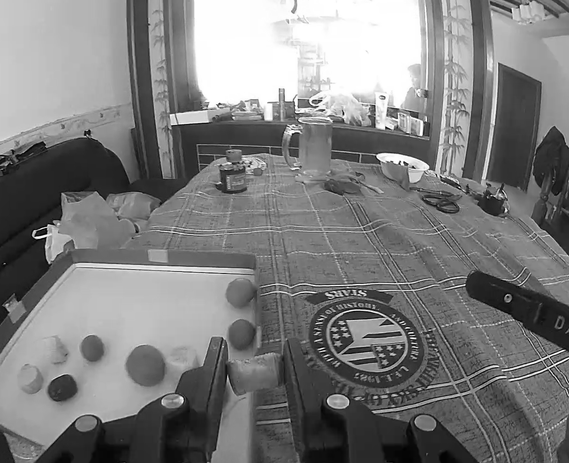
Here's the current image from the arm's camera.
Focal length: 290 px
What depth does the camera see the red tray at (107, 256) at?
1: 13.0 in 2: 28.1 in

1: 13.0 in

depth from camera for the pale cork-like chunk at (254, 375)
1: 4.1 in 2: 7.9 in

1: 4.1 in

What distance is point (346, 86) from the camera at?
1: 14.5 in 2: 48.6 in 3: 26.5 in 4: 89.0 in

2: 48.6 in

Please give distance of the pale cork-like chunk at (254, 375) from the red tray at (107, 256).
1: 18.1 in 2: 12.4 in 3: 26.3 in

2: 12.4 in

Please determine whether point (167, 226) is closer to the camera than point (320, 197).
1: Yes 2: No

1: Yes

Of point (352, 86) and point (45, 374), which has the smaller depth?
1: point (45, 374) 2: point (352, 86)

1: point (45, 374)

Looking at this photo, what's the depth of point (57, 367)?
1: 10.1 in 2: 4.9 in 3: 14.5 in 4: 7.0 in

4: 7.0 in

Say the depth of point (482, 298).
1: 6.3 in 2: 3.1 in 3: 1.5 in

1: 6.3 in

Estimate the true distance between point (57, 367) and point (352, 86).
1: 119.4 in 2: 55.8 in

2: 55.8 in

